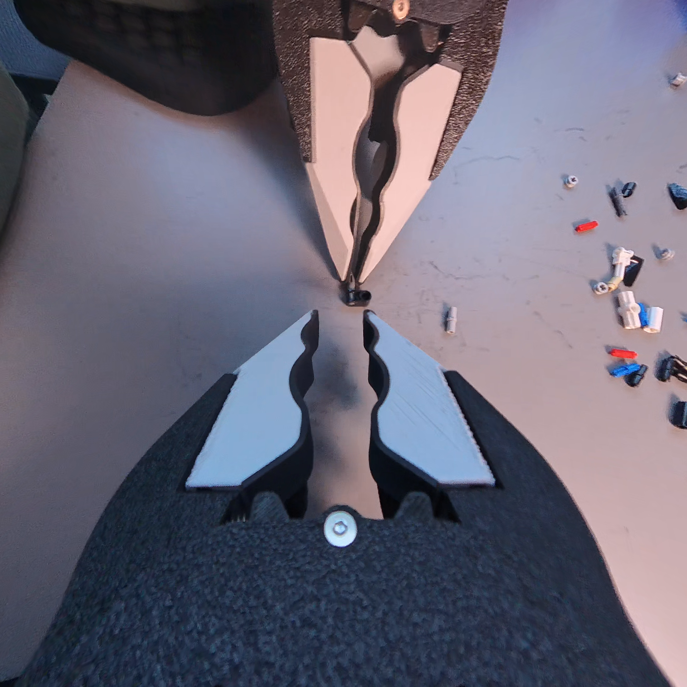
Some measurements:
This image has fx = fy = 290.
Input: Figure out whether the point at (243, 300) or the point at (515, 91) is nearer the camera.
Output: point at (243, 300)
Input: The point at (635, 526) is how far from the camera (cm)? Just the number.
Output: 16.3
Input: What's the 3D distance the point at (515, 91) to the point at (243, 300) (cm)? Just the number.
Output: 27.1
Input: Give the depth of the point at (205, 145) relative to the camera. [cm] Just the number.
Output: 19.1
Input: Depth check: which is nearer the camera, the point at (190, 310) or the point at (389, 445)?
Output: point at (389, 445)
